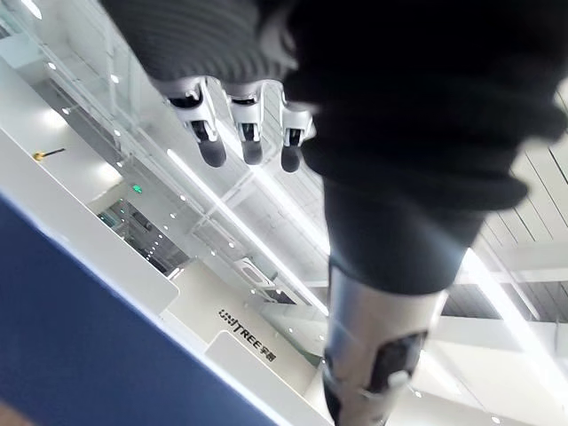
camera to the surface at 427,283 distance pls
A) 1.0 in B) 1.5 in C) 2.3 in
C)

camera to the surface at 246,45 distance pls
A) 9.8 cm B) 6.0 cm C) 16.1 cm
B)

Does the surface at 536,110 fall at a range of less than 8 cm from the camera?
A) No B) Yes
B)

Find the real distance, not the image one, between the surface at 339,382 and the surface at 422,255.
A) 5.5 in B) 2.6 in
B)

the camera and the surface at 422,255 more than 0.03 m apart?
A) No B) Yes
B)

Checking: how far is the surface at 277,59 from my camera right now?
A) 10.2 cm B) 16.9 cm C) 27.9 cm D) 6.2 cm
D)

